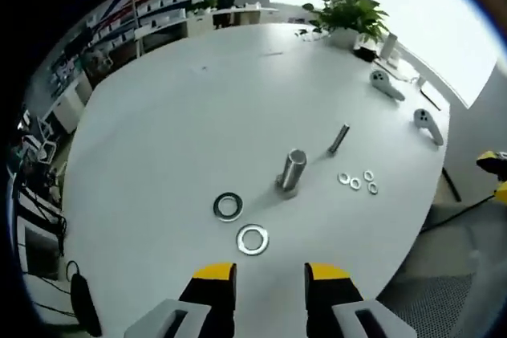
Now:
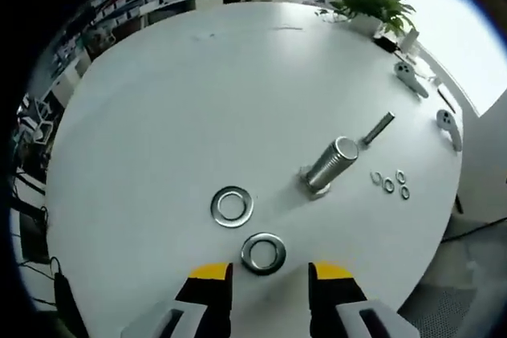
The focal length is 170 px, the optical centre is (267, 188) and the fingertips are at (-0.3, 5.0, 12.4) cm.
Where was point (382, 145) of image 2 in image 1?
[352, 150]
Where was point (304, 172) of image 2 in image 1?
[280, 178]
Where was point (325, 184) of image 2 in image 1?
[293, 185]
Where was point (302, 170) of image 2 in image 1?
[279, 177]
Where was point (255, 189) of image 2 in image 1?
[244, 193]
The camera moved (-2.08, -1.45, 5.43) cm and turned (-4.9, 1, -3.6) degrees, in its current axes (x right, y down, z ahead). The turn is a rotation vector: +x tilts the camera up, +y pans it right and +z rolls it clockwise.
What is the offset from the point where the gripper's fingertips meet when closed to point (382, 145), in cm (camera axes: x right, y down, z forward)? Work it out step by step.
In image 1: (352, 150)
Lens distortion: too large to triangulate
Depth ≈ 18.8 cm
Right of the camera ≈ 15.6 cm
Down from the camera ≈ -5.9 cm
From the fingertips = (right, down, depth) - fingertips = (15.6, -5.9, 18.8) - (-0.3, 5.0, 12.4) = (15.9, -10.9, 6.4) cm
Would the fingertips close on that exact spot? no
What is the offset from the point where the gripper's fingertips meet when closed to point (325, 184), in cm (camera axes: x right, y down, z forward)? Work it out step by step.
In image 1: (293, 185)
Lens distortion: small
Without the rotation = (293, 185) rotated by (4.9, -1, 3.6) degrees = (291, 172)
Shift in x = 291 - 325 = -34 px
Pixels from centre = 291 - 267 = 24 px
Depth = (focal length · move right - pixels from centre · move ahead) / shift = (170 · (-2.08) - 24 · 5.43) / (-34) = (-353.6 - 130.32) / (-34) = -483.92 / (-34) = 14.2 cm
Right of the camera ≈ 5.0 cm
Down from the camera ≈ -0.4 cm
From the fingertips = (right, down, depth) - fingertips = (5.0, -0.4, 14.2) - (-0.3, 5.0, 12.4) = (5.3, -5.4, 1.8) cm
Would the fingertips close on that exact spot? no
